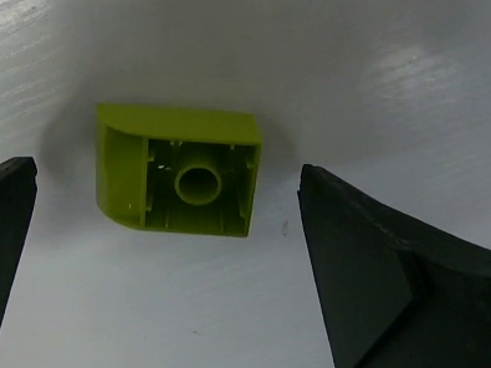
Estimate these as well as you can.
To be in line with the yellow-green brick at (178, 170), the fingertips should slide 0.005 m right.
